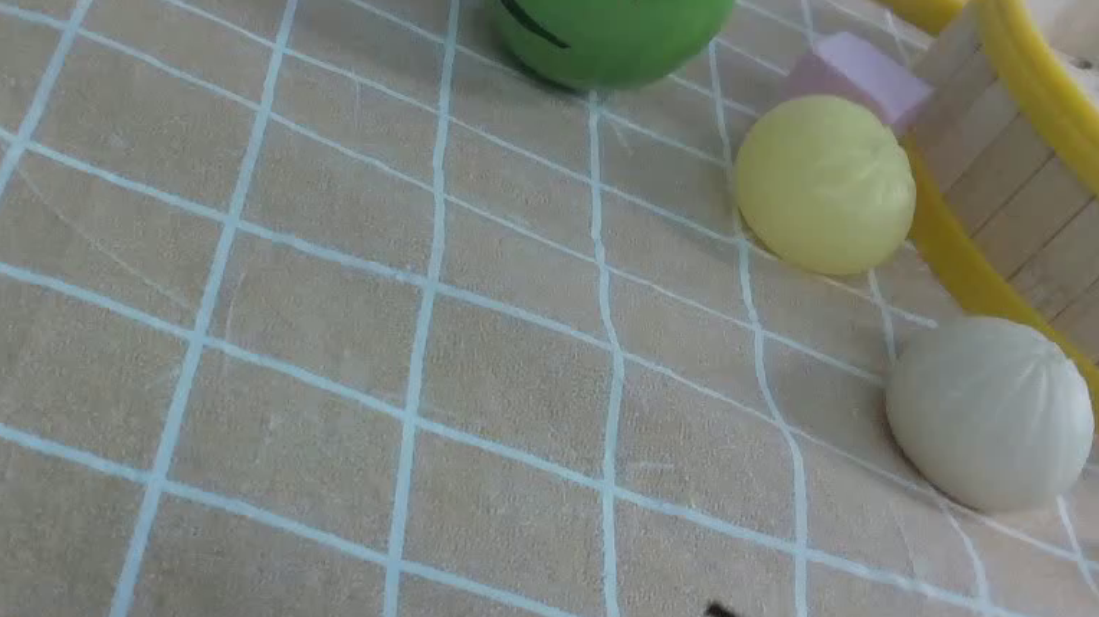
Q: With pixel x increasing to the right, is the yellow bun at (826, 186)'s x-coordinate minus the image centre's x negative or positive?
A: Positive.
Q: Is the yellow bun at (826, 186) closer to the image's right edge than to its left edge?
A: Yes.
